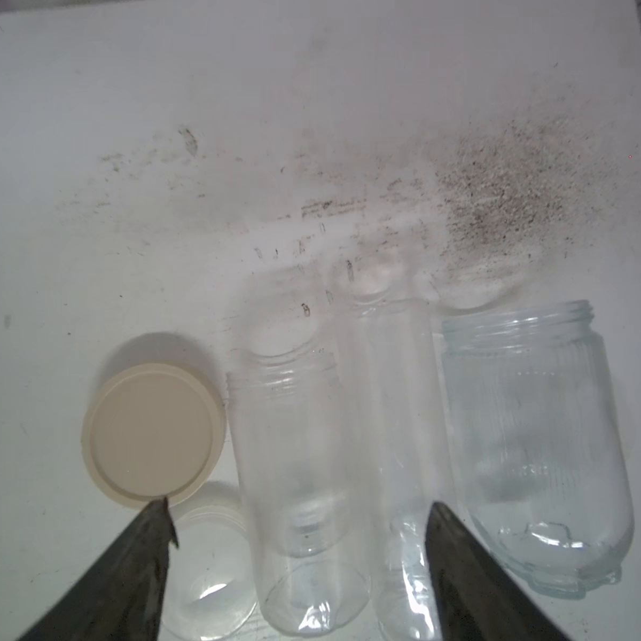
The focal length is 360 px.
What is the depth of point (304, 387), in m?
0.237
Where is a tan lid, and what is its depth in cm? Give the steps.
Position in the image: (155, 419)
Edge pixels: (82, 434), (223, 434)
Size in the image = 223 − 82 = 141 px
Actual size ≈ 8.3 cm
Depth = focal length × actual size ÷ size in the image = 360 × 8.3 ÷ 141 = 21.2 cm
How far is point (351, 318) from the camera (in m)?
0.242
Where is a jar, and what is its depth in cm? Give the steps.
Position in the image: (298, 463)
Edge pixels: (241, 502), (360, 483)
Size in the image = √((360 − 241)² + (502 − 483)²) = 121 px
Actual size ≈ 7.8 cm
Depth = focal length × actual size ÷ size in the image = 360 × 7.8 ÷ 121 = 23.2 cm
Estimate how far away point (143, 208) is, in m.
0.235
